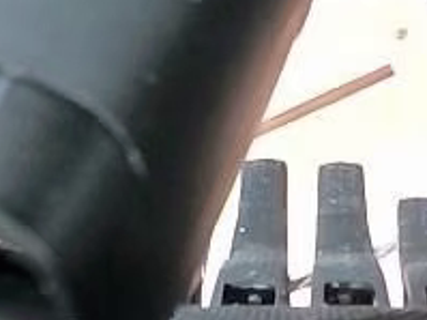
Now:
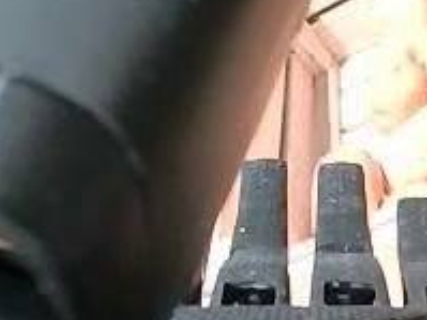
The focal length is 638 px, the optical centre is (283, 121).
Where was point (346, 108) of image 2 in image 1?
hidden
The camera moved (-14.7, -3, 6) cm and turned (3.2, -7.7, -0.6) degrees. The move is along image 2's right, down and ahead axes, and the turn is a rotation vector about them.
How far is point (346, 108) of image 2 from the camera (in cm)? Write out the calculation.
Match in image 1: hidden, so can't triangulate
Depth by eye ≈ 61.7 cm
